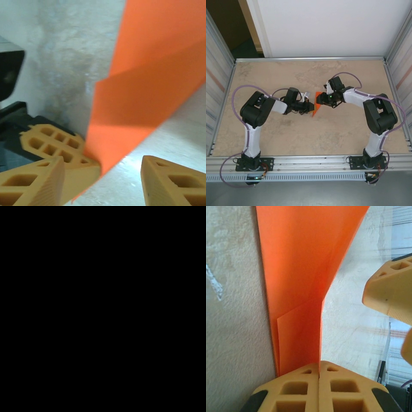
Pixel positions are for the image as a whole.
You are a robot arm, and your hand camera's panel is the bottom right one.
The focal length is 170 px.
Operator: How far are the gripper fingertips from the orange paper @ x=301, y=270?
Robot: 5.4 cm.
